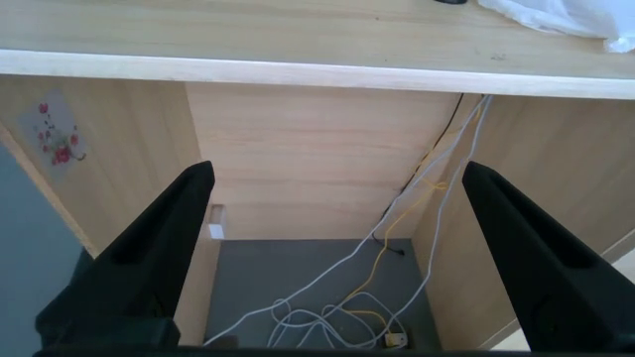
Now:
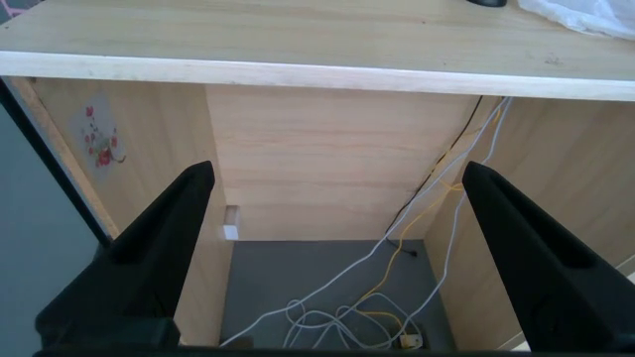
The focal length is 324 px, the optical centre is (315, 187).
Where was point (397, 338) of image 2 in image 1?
[382, 337]
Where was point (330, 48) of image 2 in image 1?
[277, 44]
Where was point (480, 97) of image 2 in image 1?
[461, 95]
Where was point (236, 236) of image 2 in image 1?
[222, 235]
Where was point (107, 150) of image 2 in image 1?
[65, 147]
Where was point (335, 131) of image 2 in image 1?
[318, 130]
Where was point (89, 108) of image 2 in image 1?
[43, 105]
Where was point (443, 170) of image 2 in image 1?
[425, 168]
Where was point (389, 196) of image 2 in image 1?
[374, 195]
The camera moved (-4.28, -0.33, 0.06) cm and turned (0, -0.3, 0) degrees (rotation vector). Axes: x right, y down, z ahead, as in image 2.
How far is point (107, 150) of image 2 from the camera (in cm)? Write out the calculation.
Same point in image 1: (65, 147)
Lens distortion: small
Corrected for the turn = (65, 147) rotated by (0, 0.3, 0) degrees = (68, 147)
Shift in x = 68 - 107 = -39 px
Pixels from centre = 68 - 315 = -247 px
Depth = (focal length * move right - pixels from centre * move ahead) / shift = (324 * (-4.28) - (-247) * 0.06) / (-39) = (-1386.72 - (-14.82)) / (-39) = -1371.9 / (-39) = 35.2 cm
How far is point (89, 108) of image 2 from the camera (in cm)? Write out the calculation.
Same point in image 1: (43, 105)
Lens distortion: small
Corrected for the turn = (43, 105) rotated by (0, 0.3, 0) degrees = (46, 105)
Shift in x = 46 - 89 = -43 px
Pixels from centre = 46 - 315 = -269 px
Depth = (focal length * move right - pixels from centre * move ahead) / shift = (324 * (-4.28) - (-269) * 0.06) / (-43) = (-1386.72 - (-16.14)) / (-43) = -1370.58 / (-43) = 31.9 cm
